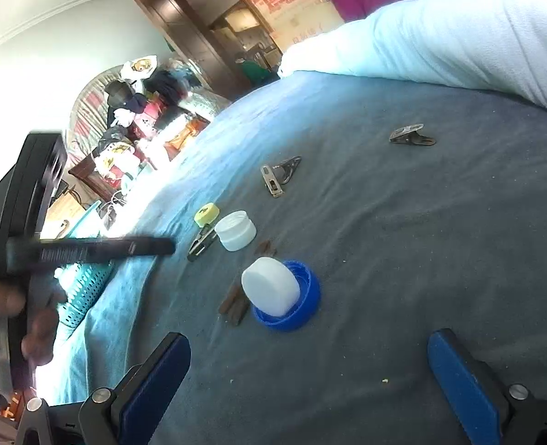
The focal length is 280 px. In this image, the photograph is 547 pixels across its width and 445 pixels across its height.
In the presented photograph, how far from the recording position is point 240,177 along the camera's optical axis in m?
0.363

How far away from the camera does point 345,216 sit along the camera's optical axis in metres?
0.179

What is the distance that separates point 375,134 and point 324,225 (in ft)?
0.397

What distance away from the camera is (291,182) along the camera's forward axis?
26.5cm

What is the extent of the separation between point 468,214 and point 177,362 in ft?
0.492

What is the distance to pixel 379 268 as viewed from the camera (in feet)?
0.432

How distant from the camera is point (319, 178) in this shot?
0.240 metres

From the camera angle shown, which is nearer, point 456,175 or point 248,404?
point 248,404

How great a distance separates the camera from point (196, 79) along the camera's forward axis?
2037 millimetres

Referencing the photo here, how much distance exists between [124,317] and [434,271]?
30.0 centimetres

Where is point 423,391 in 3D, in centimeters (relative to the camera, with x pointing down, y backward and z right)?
(5.9, -7.6, 5.2)

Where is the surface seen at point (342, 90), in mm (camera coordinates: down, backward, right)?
(-225, -430, 109)

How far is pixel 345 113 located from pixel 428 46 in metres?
0.140

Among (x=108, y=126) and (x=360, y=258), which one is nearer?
(x=360, y=258)

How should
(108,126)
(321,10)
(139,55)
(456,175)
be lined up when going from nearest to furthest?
(456,175) < (321,10) < (108,126) < (139,55)

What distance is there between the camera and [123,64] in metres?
1.838

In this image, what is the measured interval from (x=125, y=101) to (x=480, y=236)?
2.079m

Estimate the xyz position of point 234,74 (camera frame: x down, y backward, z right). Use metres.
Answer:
(-1.497, -2.565, -0.427)

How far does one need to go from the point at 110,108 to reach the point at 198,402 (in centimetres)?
213.2

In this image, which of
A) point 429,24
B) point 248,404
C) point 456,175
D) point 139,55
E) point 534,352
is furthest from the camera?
point 139,55

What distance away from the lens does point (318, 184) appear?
0.763ft

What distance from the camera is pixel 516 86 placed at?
0.460 feet
